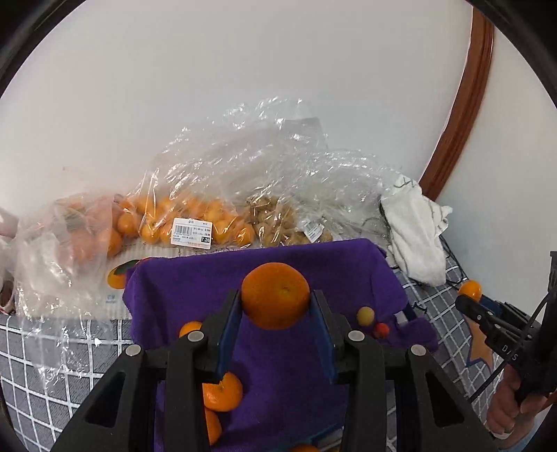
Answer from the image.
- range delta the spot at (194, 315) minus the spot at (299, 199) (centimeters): -11.8
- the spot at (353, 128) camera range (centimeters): 35.7
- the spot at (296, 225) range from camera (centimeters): 31.0
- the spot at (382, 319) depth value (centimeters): 25.1
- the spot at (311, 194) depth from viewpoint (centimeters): 33.9
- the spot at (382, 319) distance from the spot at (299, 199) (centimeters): 22.0
